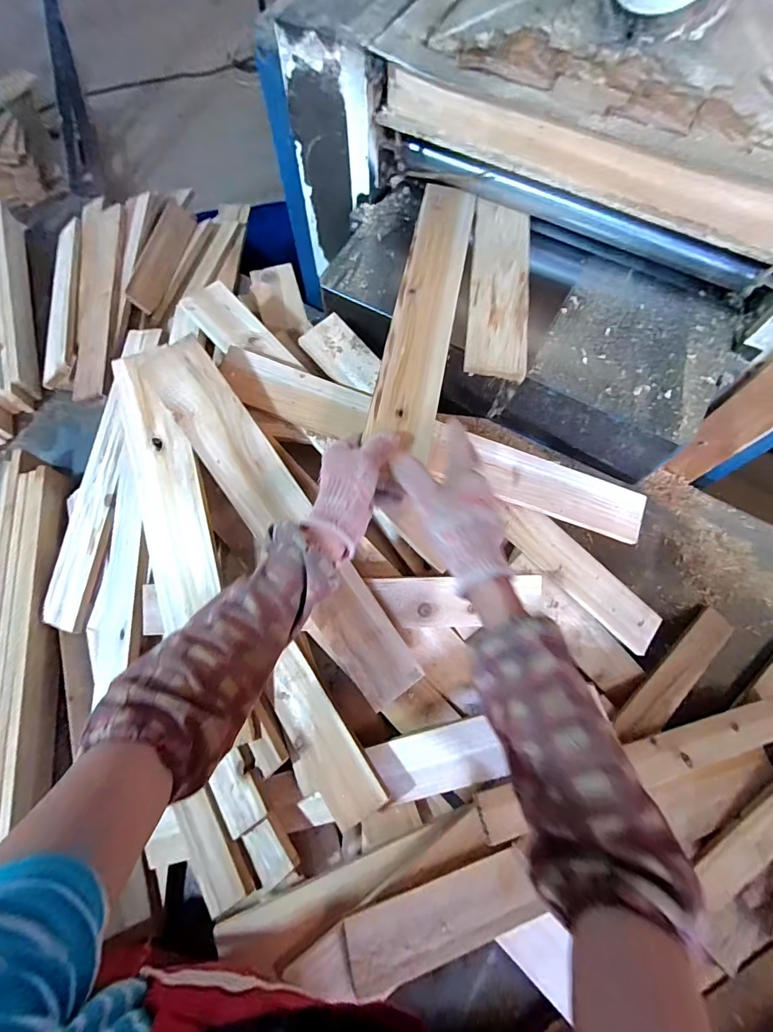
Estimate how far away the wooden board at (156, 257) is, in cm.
88.1
